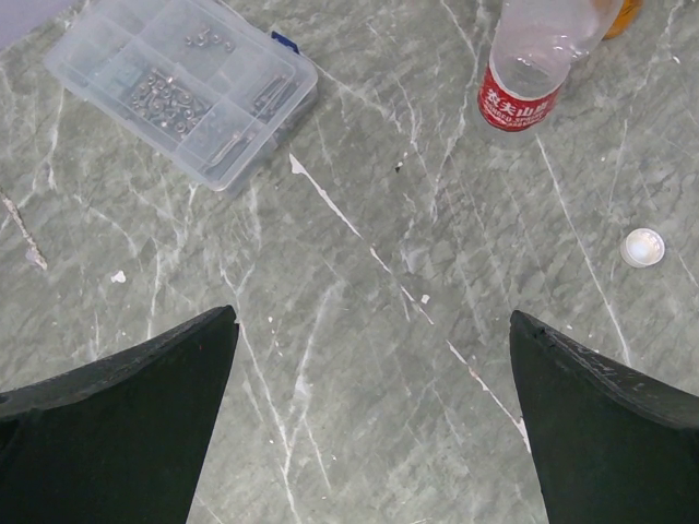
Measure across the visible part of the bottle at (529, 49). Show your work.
Physical size ≈ 5.6 cm
Edges: (497, 26), (566, 75)
Size in pixels = √((566 − 497)² + (75 − 26)²) = 85 px
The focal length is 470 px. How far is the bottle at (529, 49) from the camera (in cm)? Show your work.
Depth = focal length × physical size ÷ size in pixels = 470 × 5.6 ÷ 85 = 31.0 cm
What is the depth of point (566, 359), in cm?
10.1
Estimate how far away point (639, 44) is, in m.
0.444
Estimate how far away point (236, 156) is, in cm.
37.6
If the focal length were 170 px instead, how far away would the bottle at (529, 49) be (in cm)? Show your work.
Depth = focal length × physical size ÷ size in pixels = 170 × 5.6 ÷ 85 = 11.2 cm
